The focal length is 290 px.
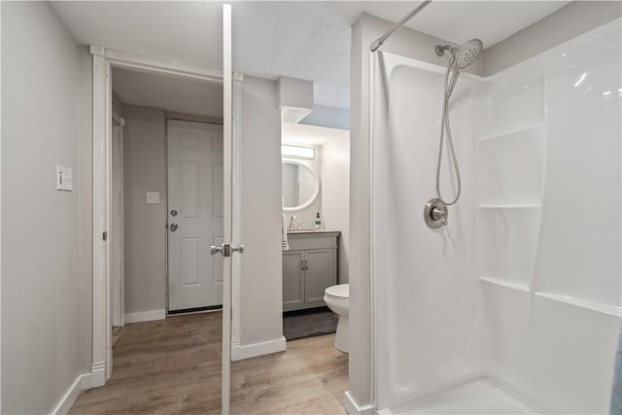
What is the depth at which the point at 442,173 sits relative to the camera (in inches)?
67.7

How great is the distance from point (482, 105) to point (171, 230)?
296 centimetres

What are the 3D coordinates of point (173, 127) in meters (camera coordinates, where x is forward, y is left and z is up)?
(3.06, 1.45, 0.84)

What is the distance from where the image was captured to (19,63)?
1.21 meters

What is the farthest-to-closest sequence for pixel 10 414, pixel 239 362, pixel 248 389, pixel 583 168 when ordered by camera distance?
pixel 239 362 → pixel 248 389 → pixel 583 168 → pixel 10 414

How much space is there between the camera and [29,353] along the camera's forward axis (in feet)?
4.14

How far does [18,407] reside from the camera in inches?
46.4

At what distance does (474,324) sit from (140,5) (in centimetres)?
261

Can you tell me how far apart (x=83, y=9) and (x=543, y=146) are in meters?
2.51

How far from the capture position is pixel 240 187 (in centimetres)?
214

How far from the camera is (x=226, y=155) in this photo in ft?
4.31

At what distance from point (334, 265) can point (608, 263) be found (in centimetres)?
228

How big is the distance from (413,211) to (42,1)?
2103 mm

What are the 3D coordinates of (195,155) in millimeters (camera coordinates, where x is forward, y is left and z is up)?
(3146, 1250, 559)

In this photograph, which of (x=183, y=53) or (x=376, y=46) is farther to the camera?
(x=183, y=53)

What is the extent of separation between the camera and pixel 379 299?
151 centimetres

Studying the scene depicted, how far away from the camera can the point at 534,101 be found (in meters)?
1.63

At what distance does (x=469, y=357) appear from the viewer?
181cm

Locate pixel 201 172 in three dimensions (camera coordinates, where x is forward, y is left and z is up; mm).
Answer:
(3174, 1197, 383)

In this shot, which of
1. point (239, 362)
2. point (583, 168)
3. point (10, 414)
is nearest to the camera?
point (10, 414)

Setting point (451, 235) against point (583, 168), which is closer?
point (583, 168)

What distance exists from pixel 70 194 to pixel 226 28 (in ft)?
4.23

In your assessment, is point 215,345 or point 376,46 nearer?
point 376,46
